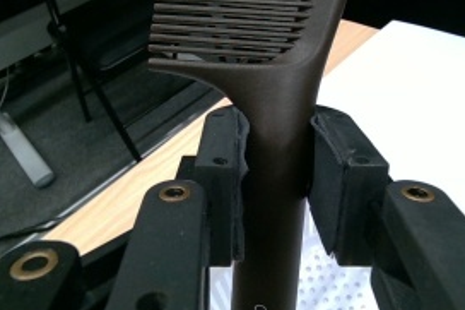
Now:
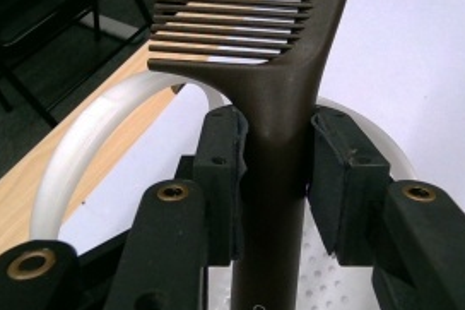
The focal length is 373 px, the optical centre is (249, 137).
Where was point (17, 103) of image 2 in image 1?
[97, 115]
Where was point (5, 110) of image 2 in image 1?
[86, 120]
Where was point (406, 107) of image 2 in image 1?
[439, 178]
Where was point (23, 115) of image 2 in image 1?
[99, 127]
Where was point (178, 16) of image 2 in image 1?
moved
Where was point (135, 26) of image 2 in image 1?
hidden
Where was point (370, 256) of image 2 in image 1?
on the gripper
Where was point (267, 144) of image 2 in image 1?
moved
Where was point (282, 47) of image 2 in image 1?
moved
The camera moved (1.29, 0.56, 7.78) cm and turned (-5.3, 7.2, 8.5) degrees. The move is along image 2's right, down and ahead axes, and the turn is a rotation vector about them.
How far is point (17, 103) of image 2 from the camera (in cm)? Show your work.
Match in image 1: (97, 115)
Lens distortion: small
With the camera's turn undone = (97, 115) rotated by (5.3, -7.2, -8.5) degrees = (33, 106)
Disparity in x = 33 - 17 = 16 px
Pixels from centre = 33 - 249 = -216 px
Depth = (focal length * move right - pixels from centre * move ahead) / disparity = (373 * 1.29 - (-216) * 7.78) / 16 = (481.17 - (-1680.48)) / 16 = 2161.65 / 16 = 135.1 cm
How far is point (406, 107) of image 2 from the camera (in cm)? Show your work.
Match in image 1: (439, 178)
Lens distortion: small
With the camera's turn undone = (439, 178) rotated by (5.3, -7.2, -8.5) degrees = (384, 119)
Disparity in x = 384 - 406 = -22 px
Pixels from centre = 384 - 249 = 135 px
Depth = (focal length * move right - pixels from centre * move ahead) / disparity = (373 * 1.29 - 135 * 7.78) / (-22) = (481.17 - 1050.3) / (-22) = -569.13 / (-22) = 25.9 cm
